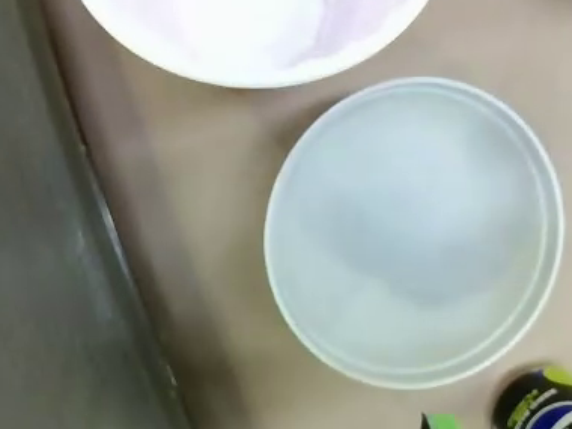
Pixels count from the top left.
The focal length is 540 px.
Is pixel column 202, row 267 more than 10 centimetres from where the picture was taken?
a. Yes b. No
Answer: a.
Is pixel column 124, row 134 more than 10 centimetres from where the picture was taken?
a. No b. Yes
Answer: b.
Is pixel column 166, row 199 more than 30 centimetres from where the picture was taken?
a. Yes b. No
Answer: b.
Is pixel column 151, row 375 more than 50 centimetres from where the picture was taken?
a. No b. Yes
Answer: a.
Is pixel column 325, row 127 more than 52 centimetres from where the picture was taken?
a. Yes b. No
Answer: b.
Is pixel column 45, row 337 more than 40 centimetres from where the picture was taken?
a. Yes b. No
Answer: b.
